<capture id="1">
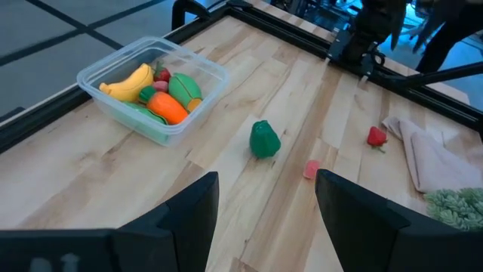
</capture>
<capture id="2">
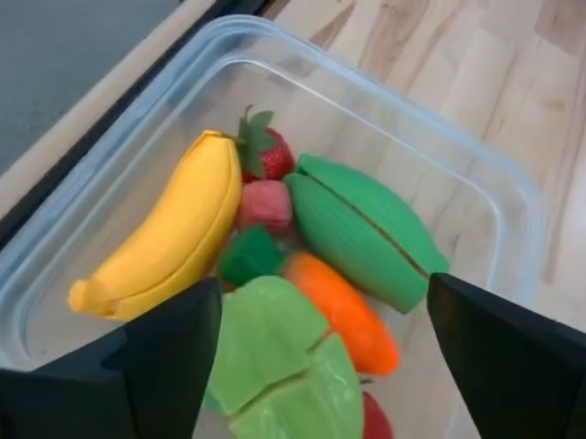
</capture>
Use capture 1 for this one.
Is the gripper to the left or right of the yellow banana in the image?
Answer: right
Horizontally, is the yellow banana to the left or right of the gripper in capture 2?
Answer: left
